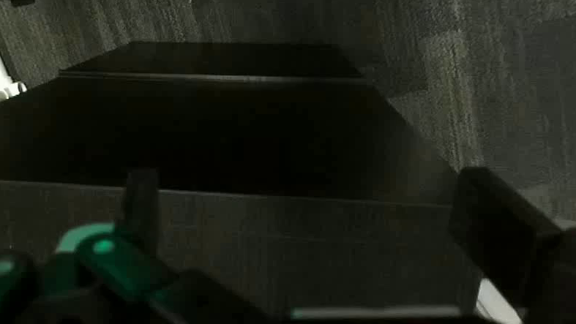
**Question:** Work out which of the spot at 321,151 and the spot at 526,1 is closer to the camera.
a. the spot at 321,151
b. the spot at 526,1
**Answer:** a. the spot at 321,151

**Question:** is the spot at 34,108 more distant from the lens than the spot at 192,57
a. No
b. Yes
**Answer:** a. No

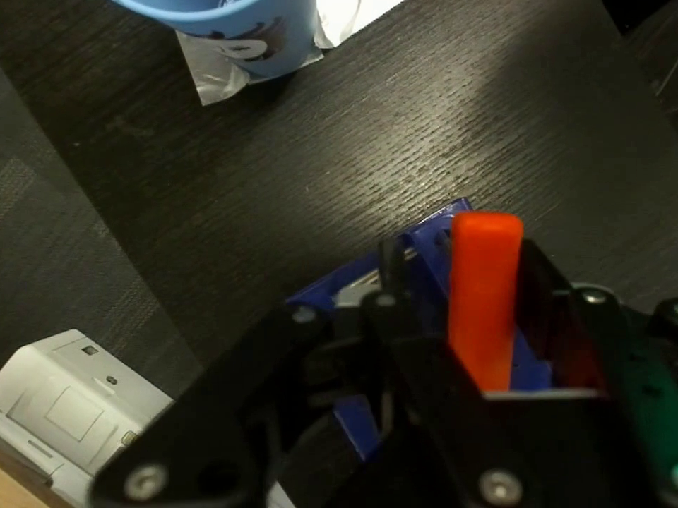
**Question:** Work out which of the spot at 199,49 and the spot at 119,386 is closer to the camera.
a. the spot at 199,49
b. the spot at 119,386
**Answer:** a. the spot at 199,49

**Question:** is the spot at 598,202 more distant from the lens than the spot at 119,396
a. No
b. Yes
**Answer:** a. No

